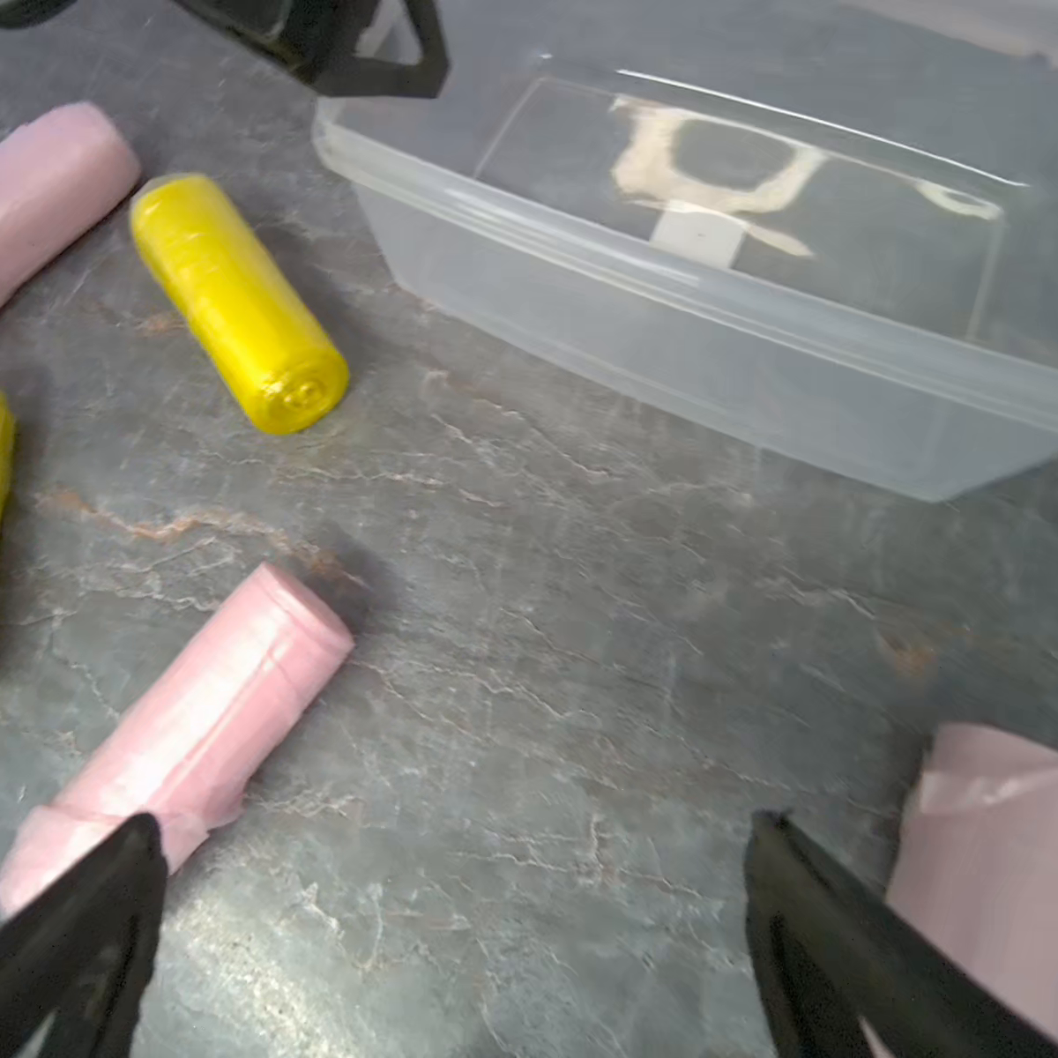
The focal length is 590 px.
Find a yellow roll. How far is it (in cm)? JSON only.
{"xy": [282, 368], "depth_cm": 25.4}
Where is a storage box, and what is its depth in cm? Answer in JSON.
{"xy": [888, 233], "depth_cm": 28.7}
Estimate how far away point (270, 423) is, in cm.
27.2
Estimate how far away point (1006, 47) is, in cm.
30.3
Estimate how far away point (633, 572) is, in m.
0.252
